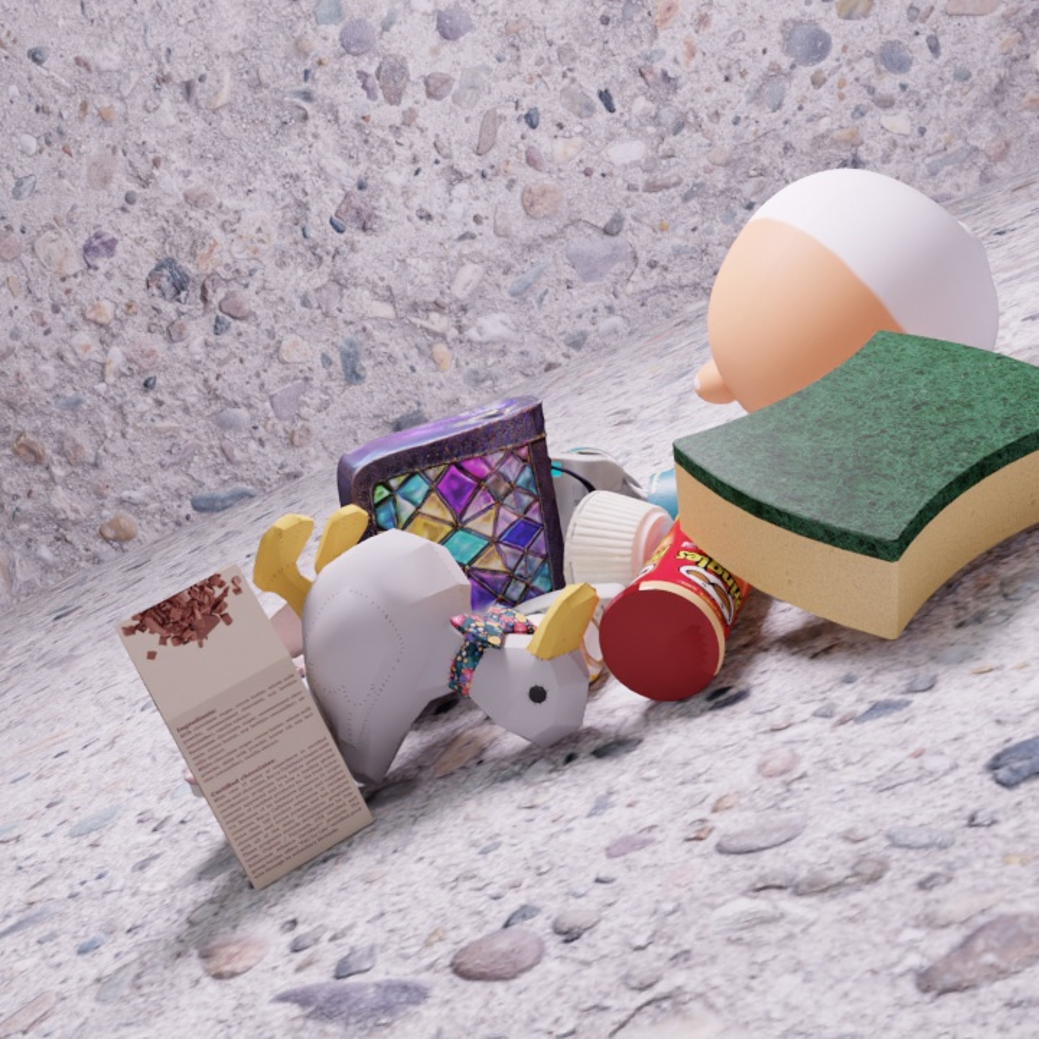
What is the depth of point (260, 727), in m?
0.908
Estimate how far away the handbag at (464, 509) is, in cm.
114.8
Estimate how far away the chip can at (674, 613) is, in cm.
98.5
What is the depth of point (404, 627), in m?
0.907
